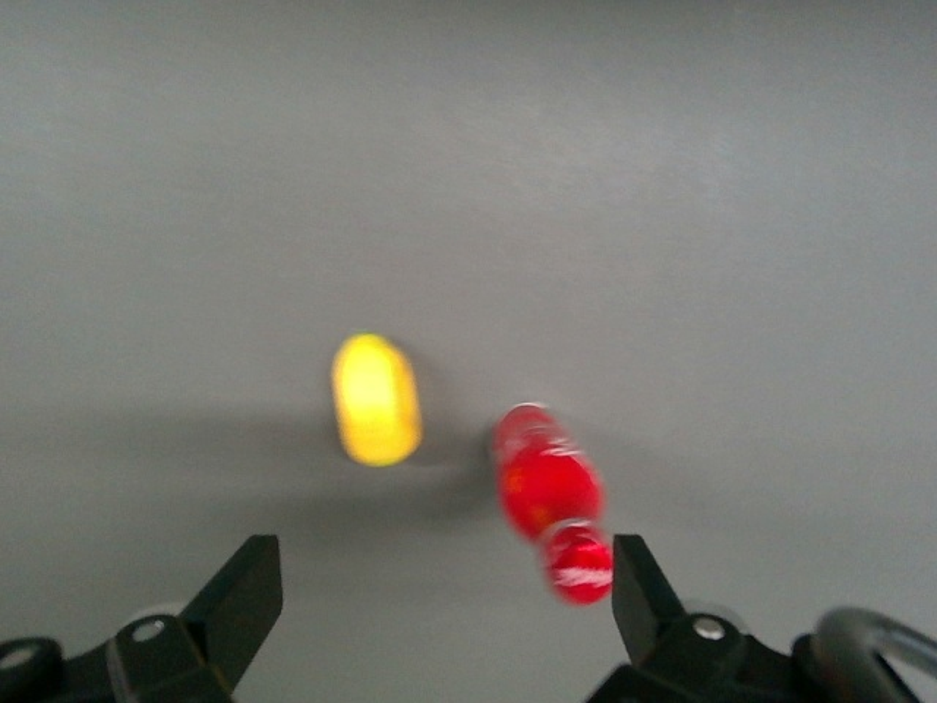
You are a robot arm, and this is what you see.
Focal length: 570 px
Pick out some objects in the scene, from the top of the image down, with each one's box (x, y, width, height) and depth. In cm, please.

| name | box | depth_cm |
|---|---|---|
| yellow capsule-shaped object | [332, 334, 90, 133] | 32.8 |
| red bottle | [492, 403, 120, 202] | 24.9 |

